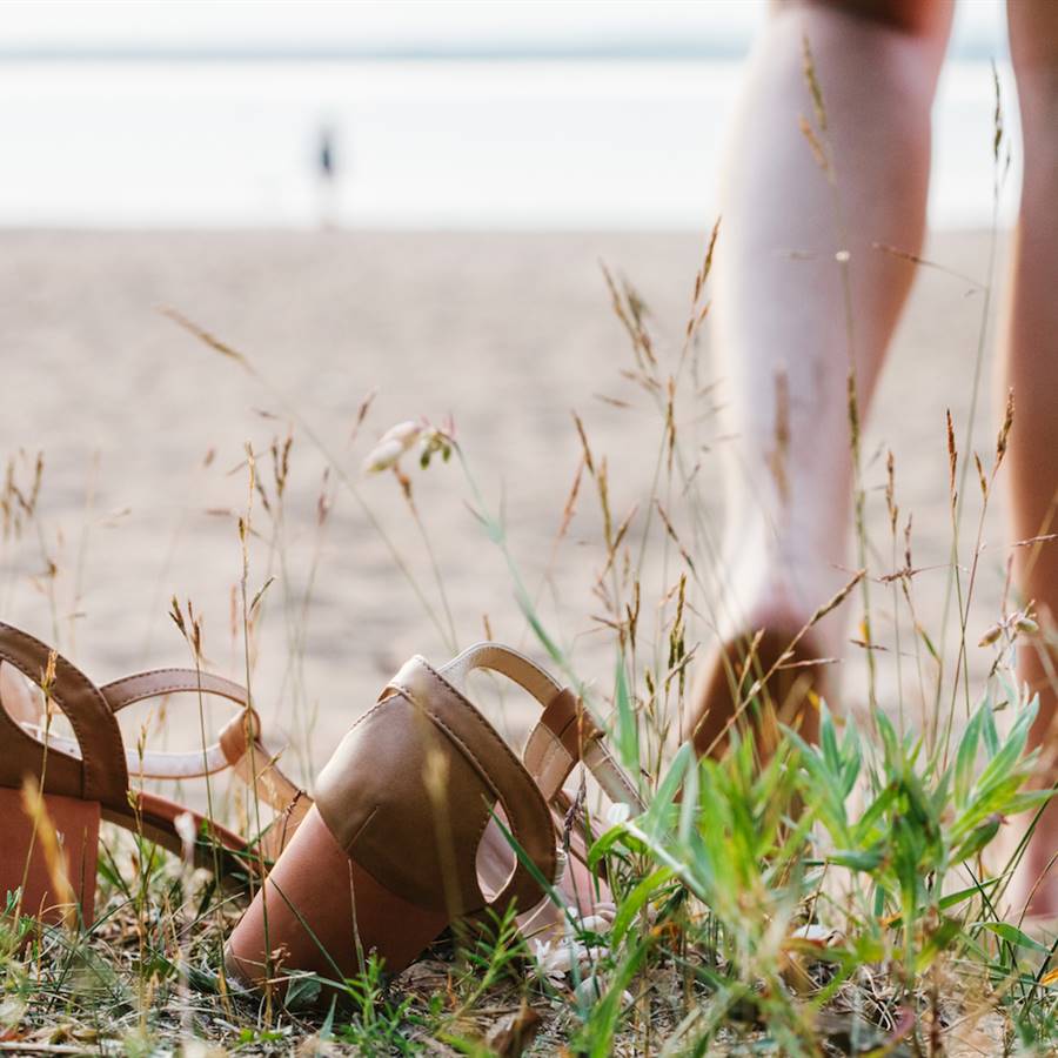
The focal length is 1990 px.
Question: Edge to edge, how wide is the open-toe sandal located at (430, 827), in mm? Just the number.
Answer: 88

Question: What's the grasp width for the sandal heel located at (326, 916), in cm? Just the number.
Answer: 6.8

